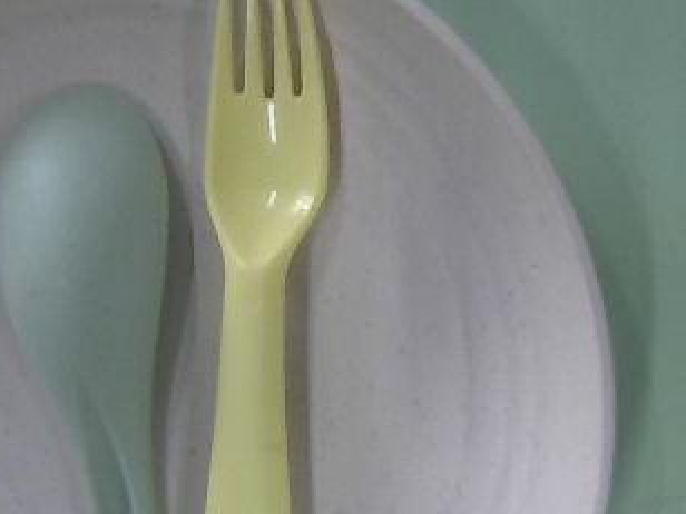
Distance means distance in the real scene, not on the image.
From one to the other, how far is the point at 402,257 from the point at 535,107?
42 millimetres

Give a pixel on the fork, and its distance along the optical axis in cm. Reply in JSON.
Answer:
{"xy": [250, 446], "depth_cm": 21.4}

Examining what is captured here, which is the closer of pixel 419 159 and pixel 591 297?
pixel 591 297

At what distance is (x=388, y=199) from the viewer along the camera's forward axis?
214 millimetres

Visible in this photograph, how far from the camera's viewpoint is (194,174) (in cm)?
21.8

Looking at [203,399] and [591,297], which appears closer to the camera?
[591,297]

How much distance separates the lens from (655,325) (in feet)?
0.712

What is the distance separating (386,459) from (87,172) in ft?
0.282

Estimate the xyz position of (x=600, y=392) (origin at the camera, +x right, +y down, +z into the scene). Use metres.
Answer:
(0.048, 0.025, 0.191)

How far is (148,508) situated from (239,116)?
0.281ft

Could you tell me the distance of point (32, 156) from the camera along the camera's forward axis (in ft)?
0.690

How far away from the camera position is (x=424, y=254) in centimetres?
21.4

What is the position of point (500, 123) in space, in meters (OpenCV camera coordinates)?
(0.029, -0.025, 0.188)

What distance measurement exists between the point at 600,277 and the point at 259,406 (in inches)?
3.01

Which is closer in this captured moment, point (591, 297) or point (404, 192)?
point (591, 297)

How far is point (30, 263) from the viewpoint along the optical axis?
208 mm

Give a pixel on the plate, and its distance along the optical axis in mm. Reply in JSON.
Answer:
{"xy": [468, 379], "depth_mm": 216}

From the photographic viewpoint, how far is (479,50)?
0.215m

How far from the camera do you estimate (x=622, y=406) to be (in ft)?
0.719
